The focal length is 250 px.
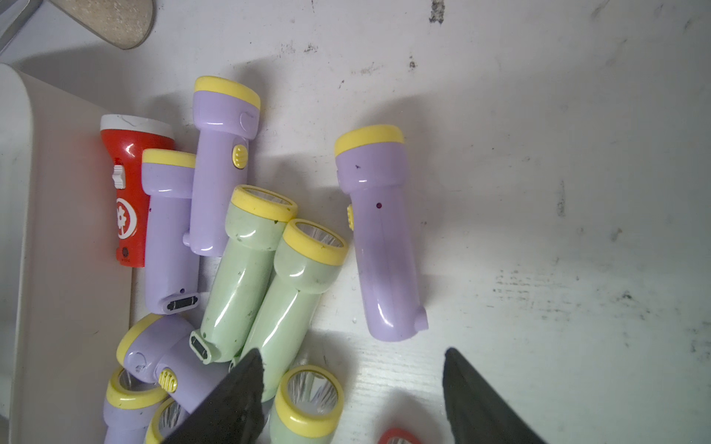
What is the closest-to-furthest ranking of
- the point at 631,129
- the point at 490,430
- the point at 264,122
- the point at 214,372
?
the point at 490,430 < the point at 631,129 < the point at 214,372 < the point at 264,122

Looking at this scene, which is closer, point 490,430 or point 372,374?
point 490,430

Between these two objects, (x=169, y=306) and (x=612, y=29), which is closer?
(x=612, y=29)

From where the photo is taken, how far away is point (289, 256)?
0.153m

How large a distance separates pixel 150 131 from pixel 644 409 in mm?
375

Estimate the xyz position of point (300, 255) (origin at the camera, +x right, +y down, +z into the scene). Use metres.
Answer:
(-0.032, 0.020, 0.150)

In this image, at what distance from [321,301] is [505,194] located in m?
0.148

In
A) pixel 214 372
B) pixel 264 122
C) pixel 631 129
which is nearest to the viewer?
pixel 631 129

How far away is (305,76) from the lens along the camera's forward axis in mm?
202

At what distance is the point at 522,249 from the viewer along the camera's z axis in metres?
0.160

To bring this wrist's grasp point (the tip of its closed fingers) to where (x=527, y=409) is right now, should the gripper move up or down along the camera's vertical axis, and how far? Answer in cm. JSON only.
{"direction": "down", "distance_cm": 6.1}

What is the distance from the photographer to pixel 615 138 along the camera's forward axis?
14.9cm

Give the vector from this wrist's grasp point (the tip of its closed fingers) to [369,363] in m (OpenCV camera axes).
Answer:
(0.011, 0.048, 0.088)

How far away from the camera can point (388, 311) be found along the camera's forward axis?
14.6 cm

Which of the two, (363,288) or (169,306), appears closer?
(363,288)

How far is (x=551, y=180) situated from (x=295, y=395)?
0.207 metres

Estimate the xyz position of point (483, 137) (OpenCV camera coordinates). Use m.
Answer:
(0.088, -0.052, 0.168)

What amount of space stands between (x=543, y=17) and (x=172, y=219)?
0.290 meters

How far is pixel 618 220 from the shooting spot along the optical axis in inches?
5.80

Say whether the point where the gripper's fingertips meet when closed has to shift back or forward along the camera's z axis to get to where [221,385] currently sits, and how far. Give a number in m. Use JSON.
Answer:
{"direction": "back", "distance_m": 0.021}

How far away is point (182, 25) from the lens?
23.8cm

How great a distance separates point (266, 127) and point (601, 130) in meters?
0.233

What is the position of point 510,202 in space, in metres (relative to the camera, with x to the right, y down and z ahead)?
(0.102, -0.010, 0.162)

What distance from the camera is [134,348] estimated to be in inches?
7.19

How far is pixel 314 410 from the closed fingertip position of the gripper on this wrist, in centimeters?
8.8

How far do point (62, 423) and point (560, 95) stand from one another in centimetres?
41.4

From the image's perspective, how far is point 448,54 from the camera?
175 mm
